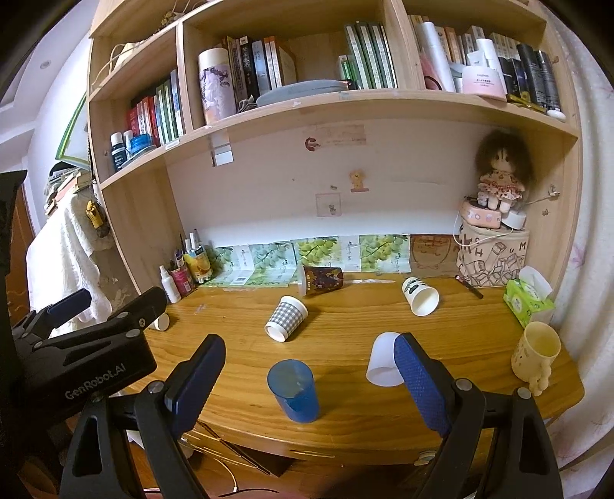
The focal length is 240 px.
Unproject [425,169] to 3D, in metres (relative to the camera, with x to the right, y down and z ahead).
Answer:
(0.310, -0.277, 0.545)

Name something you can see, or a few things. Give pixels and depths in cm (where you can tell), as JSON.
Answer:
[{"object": "yellow mug", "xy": [535, 357]}, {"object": "white cup", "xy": [384, 365], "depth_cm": 34.0}, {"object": "green tissue box", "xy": [528, 301]}, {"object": "doll", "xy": [500, 185], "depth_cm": 41.9}]

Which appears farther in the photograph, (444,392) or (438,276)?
(438,276)

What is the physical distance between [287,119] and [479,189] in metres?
0.551

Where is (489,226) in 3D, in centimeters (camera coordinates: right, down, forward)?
(45.6, -11.5, 47.1)

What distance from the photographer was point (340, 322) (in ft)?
1.729

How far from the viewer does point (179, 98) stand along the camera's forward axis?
396mm

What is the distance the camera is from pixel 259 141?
59.4 cm

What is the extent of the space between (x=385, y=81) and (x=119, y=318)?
0.531 meters

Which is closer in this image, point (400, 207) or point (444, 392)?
point (444, 392)

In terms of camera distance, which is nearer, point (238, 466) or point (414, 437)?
point (414, 437)

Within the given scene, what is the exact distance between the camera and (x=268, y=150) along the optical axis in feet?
1.985

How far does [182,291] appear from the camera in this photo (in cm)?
72.5

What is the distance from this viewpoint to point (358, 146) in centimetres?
55.7

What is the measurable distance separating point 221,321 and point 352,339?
1.121 feet

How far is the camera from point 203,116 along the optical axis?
0.345 meters

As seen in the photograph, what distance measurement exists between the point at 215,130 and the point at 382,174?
17.28 inches

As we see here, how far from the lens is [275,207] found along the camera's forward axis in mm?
692
